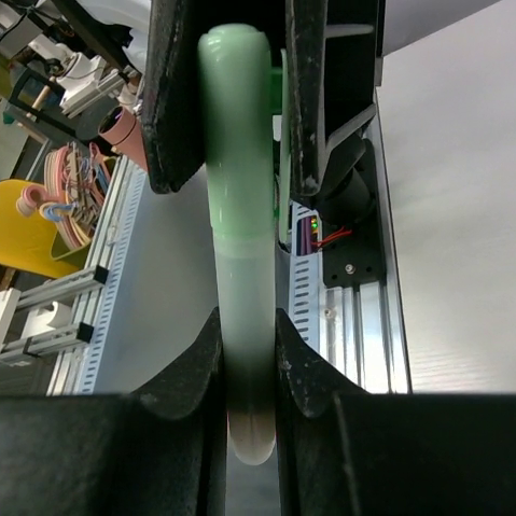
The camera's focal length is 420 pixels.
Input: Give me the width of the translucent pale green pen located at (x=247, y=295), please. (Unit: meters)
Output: 0.013 meters.
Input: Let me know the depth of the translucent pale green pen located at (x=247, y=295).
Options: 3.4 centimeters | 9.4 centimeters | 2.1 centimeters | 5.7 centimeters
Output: 9.4 centimeters
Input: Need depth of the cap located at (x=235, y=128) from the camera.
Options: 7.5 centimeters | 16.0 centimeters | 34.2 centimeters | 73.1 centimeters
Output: 7.5 centimeters
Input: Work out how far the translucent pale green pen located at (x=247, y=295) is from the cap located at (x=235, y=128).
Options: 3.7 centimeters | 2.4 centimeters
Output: 3.7 centimeters
